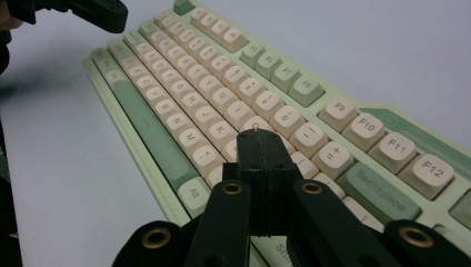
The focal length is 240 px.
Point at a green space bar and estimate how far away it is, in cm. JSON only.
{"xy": [173, 164], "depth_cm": 15.3}
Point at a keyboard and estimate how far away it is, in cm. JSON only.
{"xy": [194, 83], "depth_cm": 19.5}
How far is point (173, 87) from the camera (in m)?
0.19
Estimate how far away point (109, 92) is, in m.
0.21
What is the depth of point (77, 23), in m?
0.35
